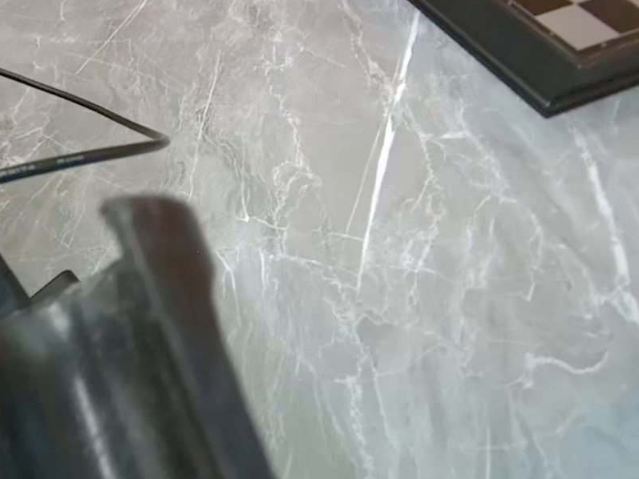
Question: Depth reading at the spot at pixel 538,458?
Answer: 11.2 in

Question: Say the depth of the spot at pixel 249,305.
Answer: 11.4 in

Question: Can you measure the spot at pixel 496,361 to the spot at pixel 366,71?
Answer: 8.1 in

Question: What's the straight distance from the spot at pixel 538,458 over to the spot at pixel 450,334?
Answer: 2.3 in

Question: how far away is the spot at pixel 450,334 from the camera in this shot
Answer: 12.2 in

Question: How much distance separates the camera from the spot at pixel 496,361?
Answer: 12.1 in

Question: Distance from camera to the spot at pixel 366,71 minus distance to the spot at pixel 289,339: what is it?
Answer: 5.1 in

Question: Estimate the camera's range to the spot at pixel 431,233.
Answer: 13.5 in

